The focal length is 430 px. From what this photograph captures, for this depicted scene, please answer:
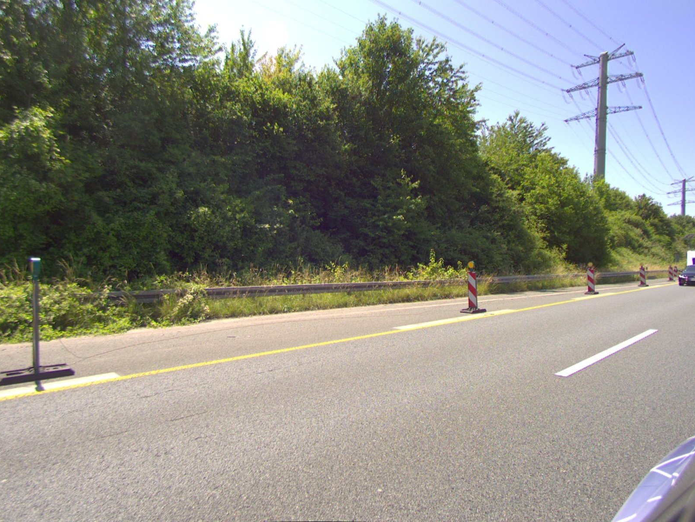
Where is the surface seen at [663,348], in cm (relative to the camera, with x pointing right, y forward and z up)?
(543, 785, -144)

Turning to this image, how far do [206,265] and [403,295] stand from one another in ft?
23.9

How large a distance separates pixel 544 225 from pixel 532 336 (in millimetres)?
30345

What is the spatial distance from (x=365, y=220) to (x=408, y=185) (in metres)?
3.80

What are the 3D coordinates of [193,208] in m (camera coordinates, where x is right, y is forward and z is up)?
(-5.35, 14.66, 1.77)

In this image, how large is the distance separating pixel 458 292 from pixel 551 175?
70.0 feet

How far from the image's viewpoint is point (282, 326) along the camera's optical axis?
9.83 meters

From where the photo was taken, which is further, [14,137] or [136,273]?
[136,273]

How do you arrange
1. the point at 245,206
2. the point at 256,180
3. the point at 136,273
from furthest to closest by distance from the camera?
the point at 256,180, the point at 245,206, the point at 136,273

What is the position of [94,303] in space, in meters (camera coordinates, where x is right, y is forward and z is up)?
(-5.59, 9.20, -0.90)

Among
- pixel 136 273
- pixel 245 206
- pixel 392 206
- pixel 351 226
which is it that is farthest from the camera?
pixel 392 206

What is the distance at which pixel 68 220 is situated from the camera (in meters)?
11.8

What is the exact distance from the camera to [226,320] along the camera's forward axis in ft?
34.6

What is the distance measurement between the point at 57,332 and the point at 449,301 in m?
12.8

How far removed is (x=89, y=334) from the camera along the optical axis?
327 inches

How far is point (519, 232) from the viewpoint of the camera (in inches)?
1172

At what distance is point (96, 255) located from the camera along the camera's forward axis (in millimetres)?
11953

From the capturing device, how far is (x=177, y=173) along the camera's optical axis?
620 inches

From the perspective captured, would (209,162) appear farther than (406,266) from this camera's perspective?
No

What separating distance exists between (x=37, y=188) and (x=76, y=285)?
3.02 meters

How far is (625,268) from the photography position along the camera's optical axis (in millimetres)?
40844

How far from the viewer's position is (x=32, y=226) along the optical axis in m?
11.1
